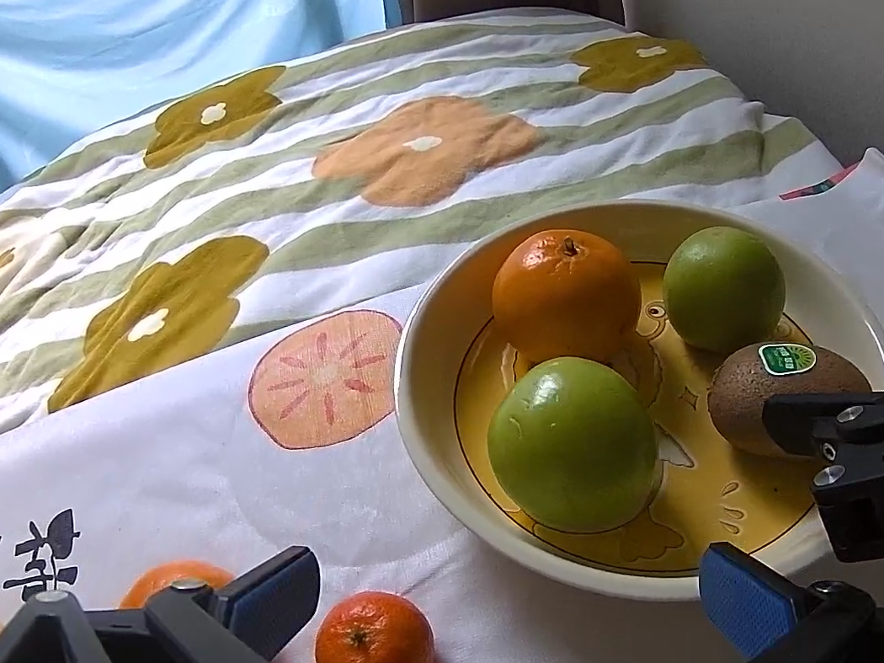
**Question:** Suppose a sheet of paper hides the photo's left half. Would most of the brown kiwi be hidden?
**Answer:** no

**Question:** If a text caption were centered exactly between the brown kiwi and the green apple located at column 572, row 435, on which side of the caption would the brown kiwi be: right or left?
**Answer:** right

